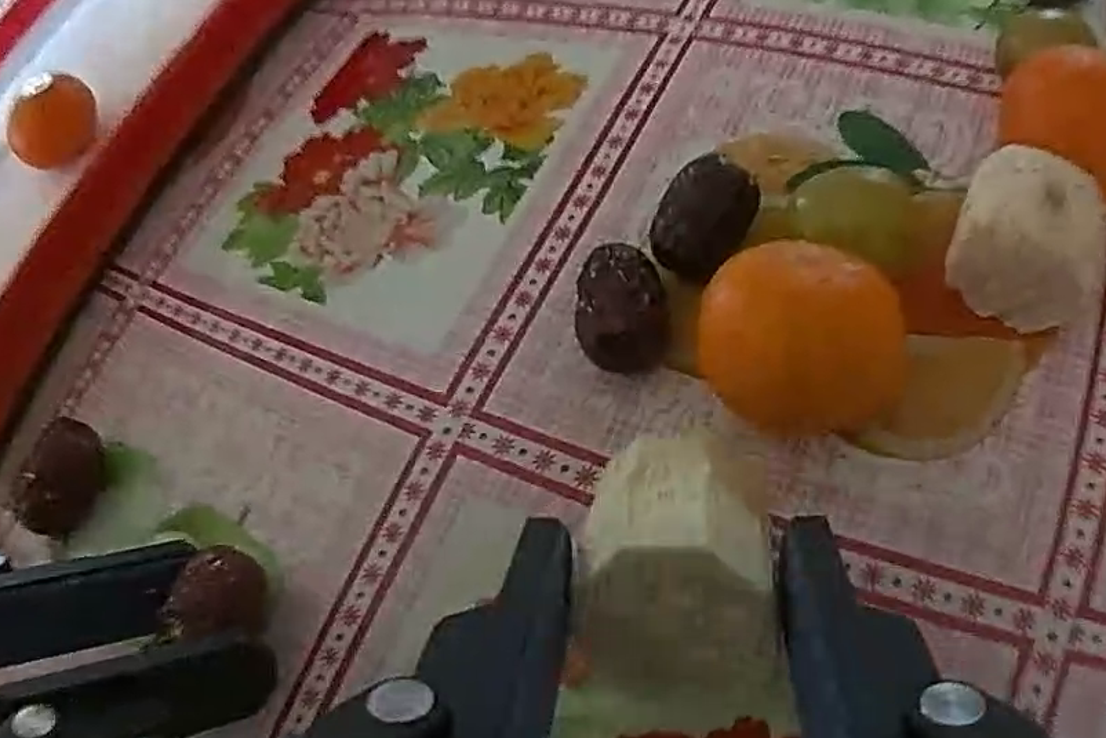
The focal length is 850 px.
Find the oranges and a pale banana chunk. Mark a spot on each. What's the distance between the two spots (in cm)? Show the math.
Oranges: at (803, 333), depth ≈ 13.6 cm
Pale banana chunk: at (676, 549), depth ≈ 10.9 cm
Gap across the image ≈ 3.5 cm
Depth gap = 13.6 − 10.9 = 2.7 cm
Total distance = √(gap across the image² + depth gap²) = √(3.5² + 2.7²) = 4.4 cm
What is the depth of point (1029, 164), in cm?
14.1
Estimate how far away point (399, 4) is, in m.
0.256
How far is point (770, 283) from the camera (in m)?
0.140
